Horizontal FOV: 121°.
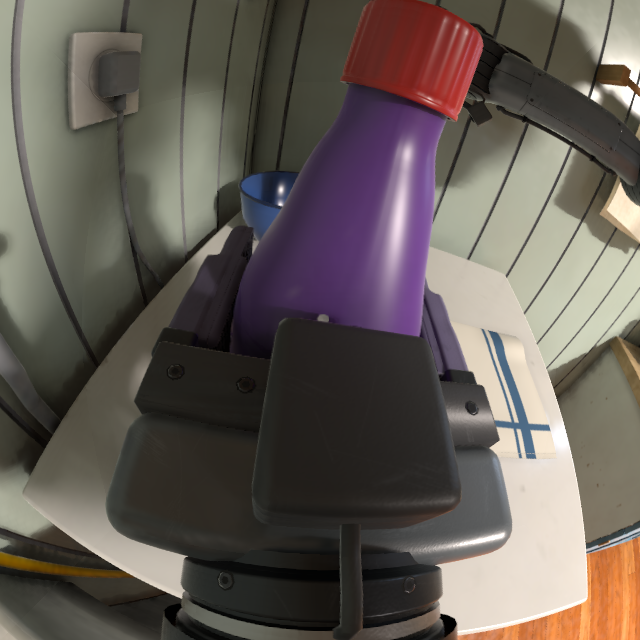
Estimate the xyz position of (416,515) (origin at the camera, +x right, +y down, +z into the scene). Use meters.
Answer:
(0.014, 0.029, 0.036)

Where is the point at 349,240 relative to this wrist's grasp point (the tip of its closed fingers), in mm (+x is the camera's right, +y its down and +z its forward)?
(5, 10, -82)

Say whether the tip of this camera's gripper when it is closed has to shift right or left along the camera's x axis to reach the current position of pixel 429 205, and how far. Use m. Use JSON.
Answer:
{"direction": "right", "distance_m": 0.028}

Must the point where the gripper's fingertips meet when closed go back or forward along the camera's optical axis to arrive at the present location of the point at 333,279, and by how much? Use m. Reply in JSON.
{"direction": "back", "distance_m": 0.079}

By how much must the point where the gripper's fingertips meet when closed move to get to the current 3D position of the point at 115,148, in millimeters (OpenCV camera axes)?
(-200, -135, 57)

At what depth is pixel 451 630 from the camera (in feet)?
0.133

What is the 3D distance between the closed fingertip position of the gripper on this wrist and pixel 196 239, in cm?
37.6

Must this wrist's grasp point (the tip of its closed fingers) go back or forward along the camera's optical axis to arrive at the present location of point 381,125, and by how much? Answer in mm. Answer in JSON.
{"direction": "back", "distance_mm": 91}

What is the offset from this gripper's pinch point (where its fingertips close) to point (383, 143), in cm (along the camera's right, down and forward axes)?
(1.4, -1.4, -8.9)

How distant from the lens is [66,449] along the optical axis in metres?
0.177

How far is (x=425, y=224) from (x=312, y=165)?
35mm

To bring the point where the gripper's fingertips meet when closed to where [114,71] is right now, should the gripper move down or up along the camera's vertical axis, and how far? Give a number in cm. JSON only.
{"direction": "up", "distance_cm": 16.1}

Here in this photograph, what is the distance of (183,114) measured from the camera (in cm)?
29.2

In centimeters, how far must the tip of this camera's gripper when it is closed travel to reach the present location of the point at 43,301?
24.3

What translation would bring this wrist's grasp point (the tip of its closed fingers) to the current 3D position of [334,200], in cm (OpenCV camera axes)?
(0.1, 0.0, -8.4)

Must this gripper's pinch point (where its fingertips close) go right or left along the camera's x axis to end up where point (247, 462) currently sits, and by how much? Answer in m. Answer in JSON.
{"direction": "left", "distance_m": 0.017}

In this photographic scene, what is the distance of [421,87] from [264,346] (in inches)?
3.16

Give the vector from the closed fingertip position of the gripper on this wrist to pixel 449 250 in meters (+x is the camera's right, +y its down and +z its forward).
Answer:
(0.281, -0.122, 0.454)

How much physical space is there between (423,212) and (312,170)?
0.032m

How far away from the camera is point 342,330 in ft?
0.185
